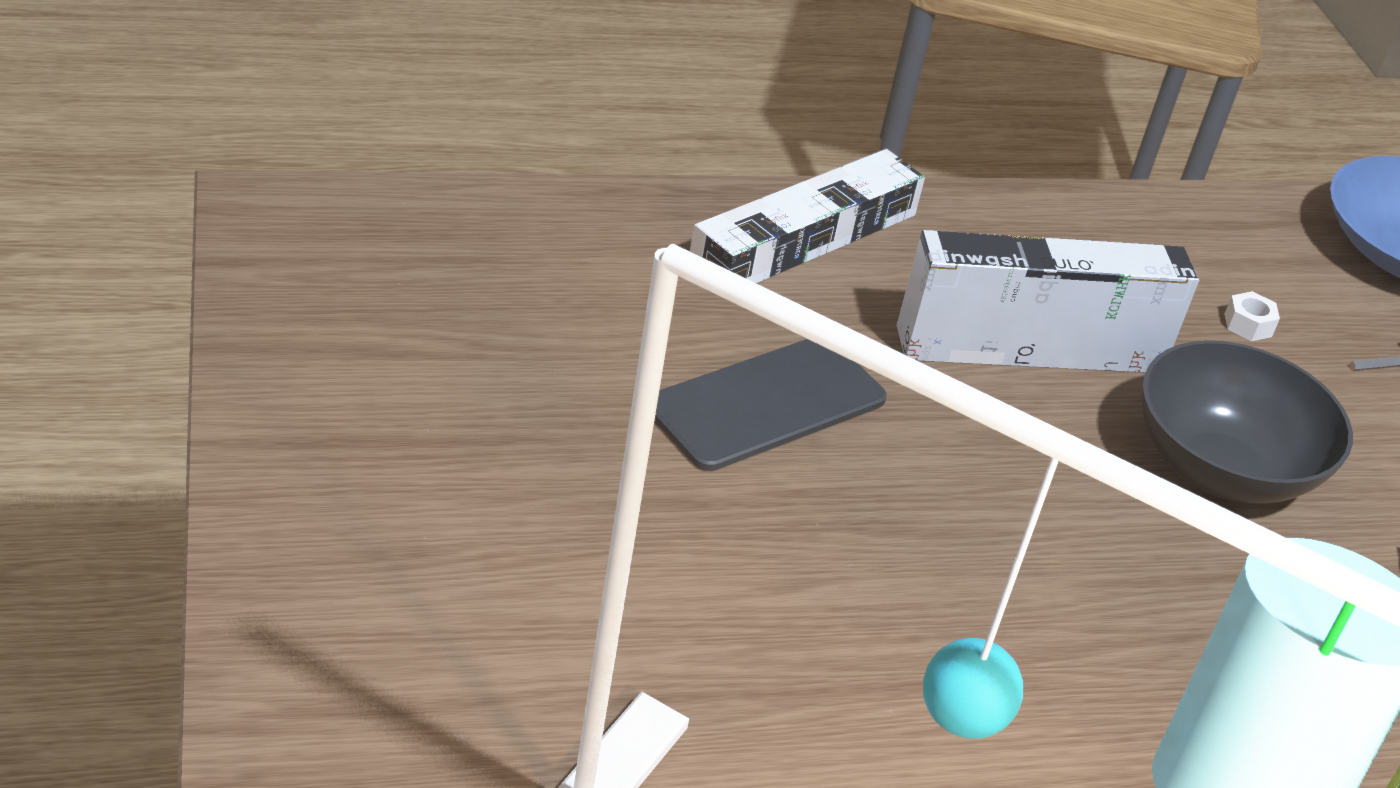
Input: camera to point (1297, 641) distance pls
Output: About 65.1 cm.
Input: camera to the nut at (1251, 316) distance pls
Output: About 132.0 cm.
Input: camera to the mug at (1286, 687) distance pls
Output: About 66.0 cm.
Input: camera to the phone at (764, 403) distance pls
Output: About 119.0 cm.
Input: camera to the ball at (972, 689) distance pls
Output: About 72.9 cm.
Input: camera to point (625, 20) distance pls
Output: About 302.2 cm.
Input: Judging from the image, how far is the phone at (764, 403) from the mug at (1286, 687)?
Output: About 56.4 cm.
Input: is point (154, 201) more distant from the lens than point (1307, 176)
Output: No.
